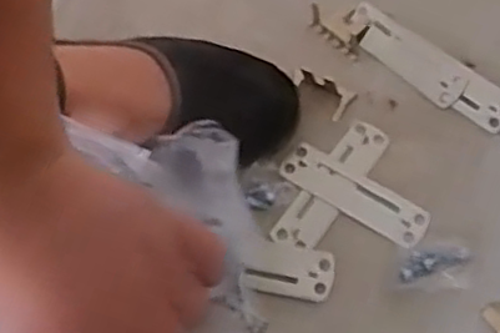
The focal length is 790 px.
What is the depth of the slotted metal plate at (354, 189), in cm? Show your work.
Opposite edges: (287, 157), (424, 236)
True span ≈ 9.4 cm
Span in the image = √((424 - 287)² + (236 - 157)²) = 158 px
Depth = focal length × true span / span in the image = 790 × 9.4 / 158 = 47.0 cm
